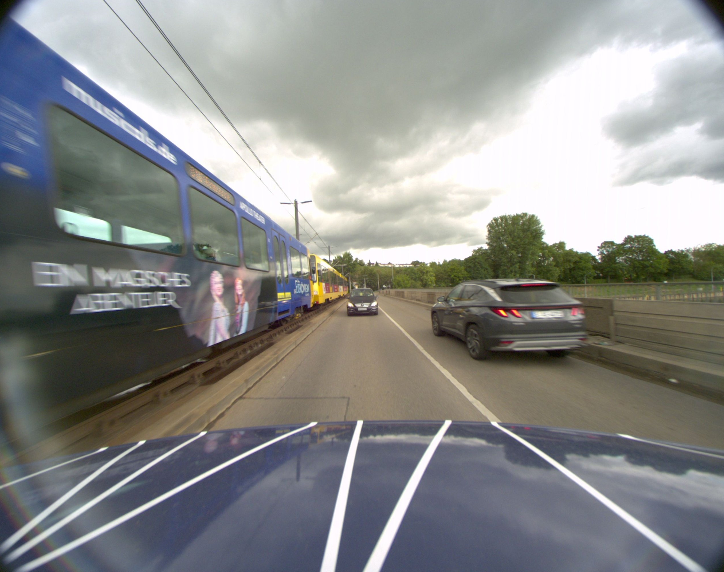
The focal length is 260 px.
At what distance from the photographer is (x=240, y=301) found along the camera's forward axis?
514 centimetres

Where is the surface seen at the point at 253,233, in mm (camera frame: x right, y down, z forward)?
(-3117, -1505, 7441)

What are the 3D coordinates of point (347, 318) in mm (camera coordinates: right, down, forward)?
(-825, 1828, 14500)

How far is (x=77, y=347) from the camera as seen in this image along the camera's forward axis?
216 centimetres

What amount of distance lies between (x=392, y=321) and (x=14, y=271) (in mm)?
11382

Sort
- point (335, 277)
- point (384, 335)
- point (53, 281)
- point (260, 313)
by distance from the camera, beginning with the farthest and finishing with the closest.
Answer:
point (335, 277)
point (384, 335)
point (260, 313)
point (53, 281)

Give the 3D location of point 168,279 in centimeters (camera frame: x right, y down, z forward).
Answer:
(-245, -7, 327)

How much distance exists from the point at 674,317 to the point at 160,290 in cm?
761

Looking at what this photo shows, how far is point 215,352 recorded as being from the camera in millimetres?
4265

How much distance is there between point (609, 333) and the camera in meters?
3.54

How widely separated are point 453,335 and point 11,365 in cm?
660

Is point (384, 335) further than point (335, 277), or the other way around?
point (335, 277)

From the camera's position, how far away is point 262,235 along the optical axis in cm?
672

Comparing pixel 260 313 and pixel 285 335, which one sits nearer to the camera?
pixel 260 313

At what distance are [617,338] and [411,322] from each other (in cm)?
833

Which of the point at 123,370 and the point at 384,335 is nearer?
the point at 123,370

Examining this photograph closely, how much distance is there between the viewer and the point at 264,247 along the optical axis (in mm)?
6849

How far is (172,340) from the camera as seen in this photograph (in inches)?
128

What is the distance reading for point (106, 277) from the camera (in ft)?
8.09

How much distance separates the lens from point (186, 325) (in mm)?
3524

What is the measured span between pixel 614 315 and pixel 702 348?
6.03 feet

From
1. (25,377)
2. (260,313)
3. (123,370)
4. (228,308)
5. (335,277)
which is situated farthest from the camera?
(335,277)

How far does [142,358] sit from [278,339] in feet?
18.8
